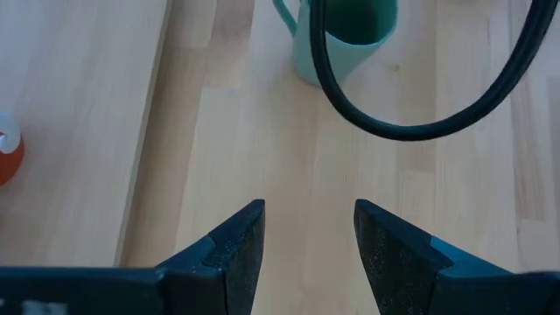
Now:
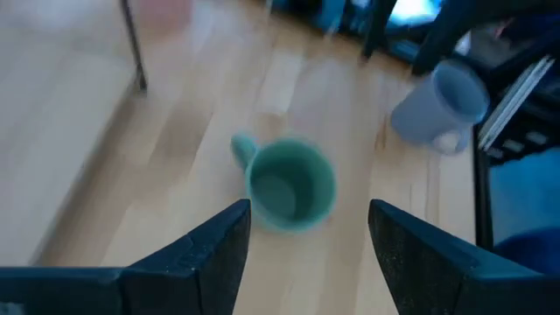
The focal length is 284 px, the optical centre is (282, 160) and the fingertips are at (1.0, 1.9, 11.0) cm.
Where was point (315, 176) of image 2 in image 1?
[378, 7]
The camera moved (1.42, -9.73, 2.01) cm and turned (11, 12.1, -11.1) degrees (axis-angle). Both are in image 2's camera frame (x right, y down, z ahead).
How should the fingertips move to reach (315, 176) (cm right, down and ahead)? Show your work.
In image 1: (378, 7)
Lens distortion: small
Without the rotation = (378, 7) rotated by (-11, -12.1, 11.1) degrees = (330, 90)
Shift in y = 90 - 176 = -86 px
Pixels from centre = 90 - 160 = -70 px
Depth = (focal length · move down - pixels from centre · move ahead) / shift = (284 · (-9.73) - (-70) · 2.01) / (-86) = (-2763.32 - (-140.7)) / (-86) = -2622.62 / (-86) = 30.5 cm
Right of the camera = (x - centre x) · depth / focal length = (315 - 282) · 30.5 / 284 = 3.5 cm
Down from the camera = (y - centre y) · depth / focal length = (176 - 160) · 30.5 / 284 = 1.7 cm
Offset = (right, down, depth) - fingertips = (3.5, 1.7, 30.5) - (1.0, 1.9, 11.0) = (2.5, -0.2, 19.5) cm
Would closing now pinch that exact spot? no
